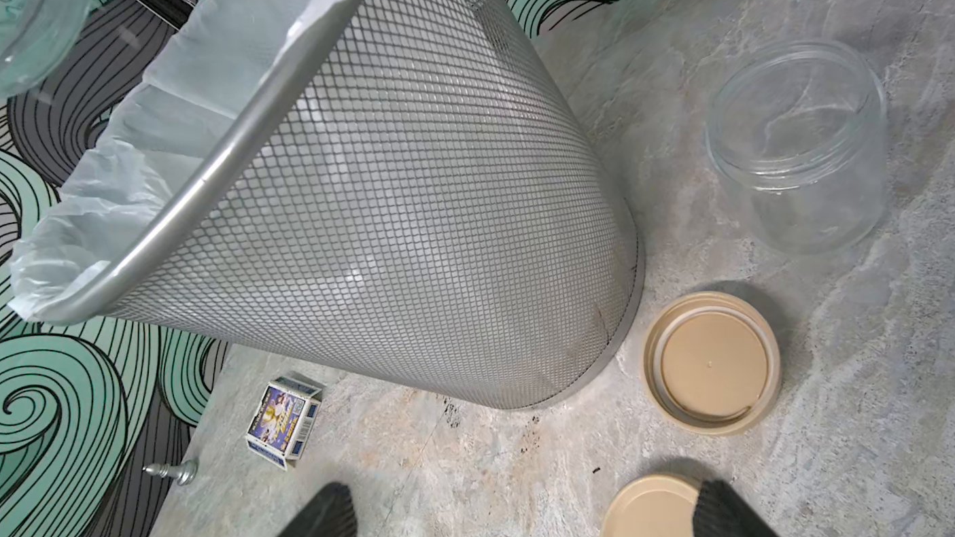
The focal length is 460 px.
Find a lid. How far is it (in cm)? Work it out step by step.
Pixel: (711, 342)
Opposite edges: (644, 362), (779, 362)
Span in the image = 779 - 644 = 135 px
Real span ≈ 8.1 cm
Depth = focal length · real span / span in the image = 460 · 8.1 / 135 = 27.6 cm
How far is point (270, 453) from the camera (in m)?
0.510
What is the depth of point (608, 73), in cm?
48.3
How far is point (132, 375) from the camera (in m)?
0.672
